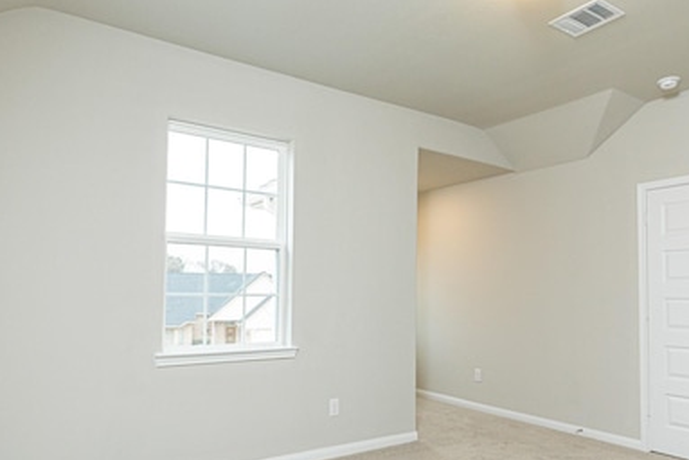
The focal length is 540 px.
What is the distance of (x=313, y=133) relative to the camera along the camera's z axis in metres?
3.98

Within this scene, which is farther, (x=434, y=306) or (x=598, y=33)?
(x=434, y=306)

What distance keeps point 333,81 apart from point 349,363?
6.72 feet

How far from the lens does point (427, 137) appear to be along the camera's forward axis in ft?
15.1

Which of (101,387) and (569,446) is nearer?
(101,387)

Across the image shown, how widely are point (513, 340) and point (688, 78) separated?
2547 mm

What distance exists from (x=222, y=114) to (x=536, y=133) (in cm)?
268

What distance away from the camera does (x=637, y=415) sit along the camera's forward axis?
405 cm

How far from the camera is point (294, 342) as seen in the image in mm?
3691

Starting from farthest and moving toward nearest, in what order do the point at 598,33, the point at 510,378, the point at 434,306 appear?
1. the point at 434,306
2. the point at 510,378
3. the point at 598,33

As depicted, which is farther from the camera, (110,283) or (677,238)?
(677,238)

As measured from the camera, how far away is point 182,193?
344 cm

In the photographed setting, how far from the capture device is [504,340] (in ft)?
16.8

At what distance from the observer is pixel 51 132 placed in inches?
117

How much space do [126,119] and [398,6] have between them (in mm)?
1646

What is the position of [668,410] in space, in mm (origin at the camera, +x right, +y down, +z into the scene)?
(2412, 1350, 3889)

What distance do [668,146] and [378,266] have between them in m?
2.36

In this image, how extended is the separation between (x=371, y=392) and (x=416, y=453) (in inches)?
21.7

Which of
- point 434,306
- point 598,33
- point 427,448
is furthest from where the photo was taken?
point 434,306

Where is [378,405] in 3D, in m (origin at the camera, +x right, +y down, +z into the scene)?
(0.26, 1.35, 4.05)

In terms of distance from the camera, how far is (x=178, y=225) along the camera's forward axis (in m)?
3.39

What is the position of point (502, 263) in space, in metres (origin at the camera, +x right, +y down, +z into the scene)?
(1.54, 0.34, 5.24)

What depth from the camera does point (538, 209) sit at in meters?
4.98
